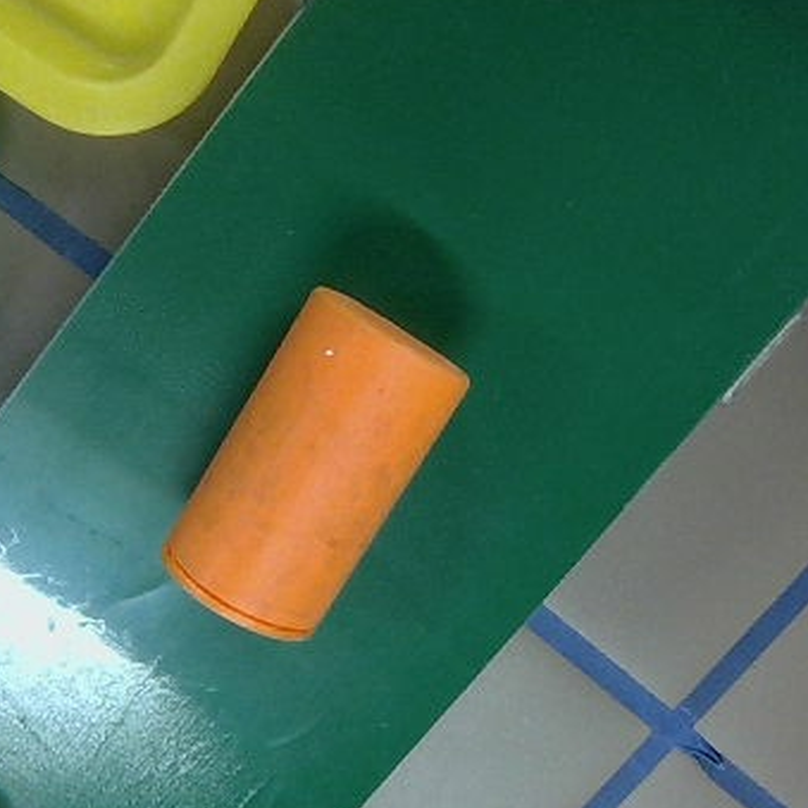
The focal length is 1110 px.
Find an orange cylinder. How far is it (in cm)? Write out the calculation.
Pixel: (342, 420)
Opposite edges: (224, 616), (397, 328)
Apparent size = √((397 - 224)² + (616 - 328)²) = 336 px
True size ≈ 8.5 cm
Distance from the camera = focal length × true size / apparent size = 1110 × 8.5 / 336 = 28.1 cm
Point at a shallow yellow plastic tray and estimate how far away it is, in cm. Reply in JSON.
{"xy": [103, 39], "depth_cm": 33.5}
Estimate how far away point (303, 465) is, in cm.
27.5
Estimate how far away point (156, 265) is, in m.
0.291
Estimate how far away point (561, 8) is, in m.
0.280
